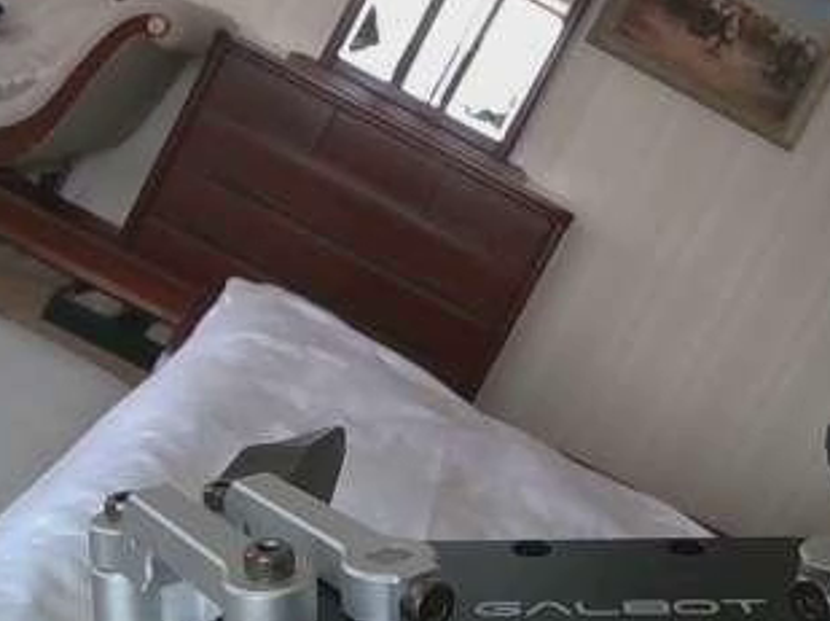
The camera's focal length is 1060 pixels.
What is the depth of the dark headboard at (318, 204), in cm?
307.1
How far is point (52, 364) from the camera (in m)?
1.47
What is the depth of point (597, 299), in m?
3.66
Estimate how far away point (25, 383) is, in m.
1.38
